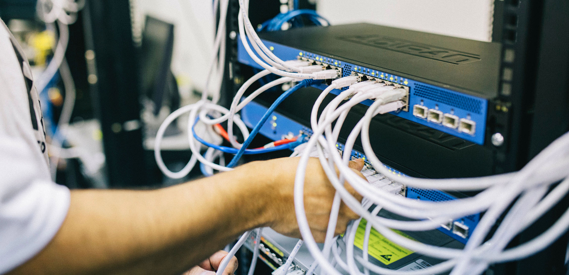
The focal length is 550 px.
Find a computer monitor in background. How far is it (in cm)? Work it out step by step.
Location: (158, 64)
Opposite edges: (154, 17), (157, 114)
Size in the image = sqrt((157 - 154)^2 + (114 - 17)^2) = 97 px
True size: about 30.1 cm
Distance from the camera = focal length * true size / size in the image = 550 * 30.1 / 97 = 170.7 cm
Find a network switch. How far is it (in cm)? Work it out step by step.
Location: (404, 69)
Opposite edges: (240, 44), (495, 94)
Size in the image = sqrt((495 - 240)^2 + (94 - 44)^2) = 260 px
True size: about 39.4 cm
Distance from the camera = focal length * true size / size in the image = 550 * 39.4 / 260 = 83.3 cm
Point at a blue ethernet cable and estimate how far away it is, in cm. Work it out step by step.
Location: (235, 150)
Opposite edges: (194, 137), (293, 147)
Size in the image = sqrt((293 - 194)^2 + (147 - 137)^2) = 100 px
True size: about 16.6 cm
Distance from the camera = focal length * true size / size in the image = 550 * 16.6 / 100 = 91.3 cm
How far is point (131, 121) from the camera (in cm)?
155.6
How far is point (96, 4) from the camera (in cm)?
141.9
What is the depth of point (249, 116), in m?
1.064
